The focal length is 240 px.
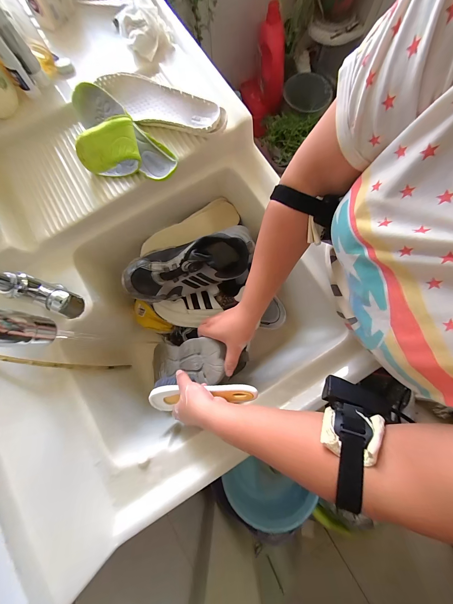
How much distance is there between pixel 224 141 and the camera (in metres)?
0.439

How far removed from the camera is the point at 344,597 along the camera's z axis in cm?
114.6

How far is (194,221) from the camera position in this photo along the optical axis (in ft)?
1.677

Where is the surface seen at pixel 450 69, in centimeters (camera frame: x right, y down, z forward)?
(14.7, -15.2, 15.6)

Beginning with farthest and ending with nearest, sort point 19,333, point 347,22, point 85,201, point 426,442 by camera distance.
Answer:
point 347,22 → point 85,201 → point 426,442 → point 19,333

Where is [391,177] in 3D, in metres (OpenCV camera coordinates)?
(0.139, -0.105, 0.201)

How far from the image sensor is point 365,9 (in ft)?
3.965

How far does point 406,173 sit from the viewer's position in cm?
18.9

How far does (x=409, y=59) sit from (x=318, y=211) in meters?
0.148

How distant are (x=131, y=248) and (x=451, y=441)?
1.837 ft

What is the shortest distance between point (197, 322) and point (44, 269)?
0.300 metres

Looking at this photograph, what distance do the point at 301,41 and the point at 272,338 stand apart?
5.181ft

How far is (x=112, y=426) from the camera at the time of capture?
0.426 m

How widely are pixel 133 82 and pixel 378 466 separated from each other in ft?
2.190

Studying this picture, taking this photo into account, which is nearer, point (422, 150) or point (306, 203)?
point (422, 150)

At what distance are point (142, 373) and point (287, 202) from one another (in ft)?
1.662

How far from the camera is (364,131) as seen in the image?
0.702ft

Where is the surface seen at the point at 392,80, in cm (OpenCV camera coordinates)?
(12.7, -17.0, 18.3)

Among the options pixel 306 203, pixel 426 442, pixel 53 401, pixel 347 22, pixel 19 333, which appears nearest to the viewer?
pixel 19 333

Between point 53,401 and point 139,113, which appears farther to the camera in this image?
point 139,113

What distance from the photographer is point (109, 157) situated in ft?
1.279

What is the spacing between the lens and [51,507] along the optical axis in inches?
12.84

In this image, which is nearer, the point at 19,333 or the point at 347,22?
the point at 19,333
